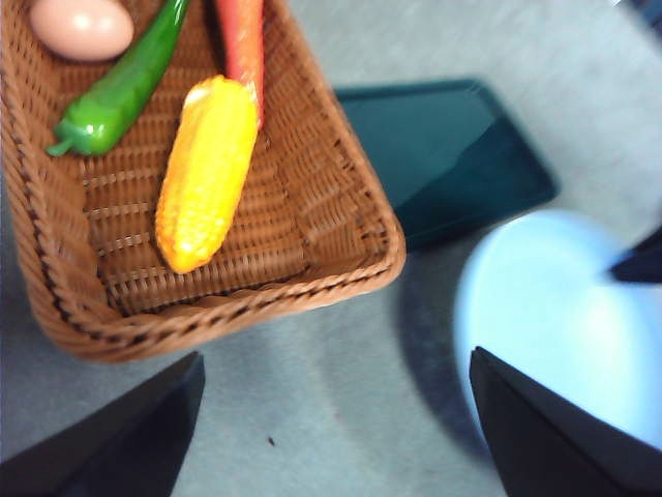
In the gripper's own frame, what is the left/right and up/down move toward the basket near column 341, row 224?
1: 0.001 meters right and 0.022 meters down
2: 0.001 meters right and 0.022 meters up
1
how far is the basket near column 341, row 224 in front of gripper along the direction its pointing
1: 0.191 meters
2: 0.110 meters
1
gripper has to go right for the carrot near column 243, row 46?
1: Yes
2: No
2
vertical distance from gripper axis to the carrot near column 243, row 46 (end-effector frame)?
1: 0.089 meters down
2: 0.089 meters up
2
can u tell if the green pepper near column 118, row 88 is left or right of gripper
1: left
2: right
1
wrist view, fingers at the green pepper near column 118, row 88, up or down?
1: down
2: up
2
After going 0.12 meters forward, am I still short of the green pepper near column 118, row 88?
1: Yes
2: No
1
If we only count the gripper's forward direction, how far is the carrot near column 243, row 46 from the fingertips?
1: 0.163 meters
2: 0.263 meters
2
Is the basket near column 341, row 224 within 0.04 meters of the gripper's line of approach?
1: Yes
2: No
1
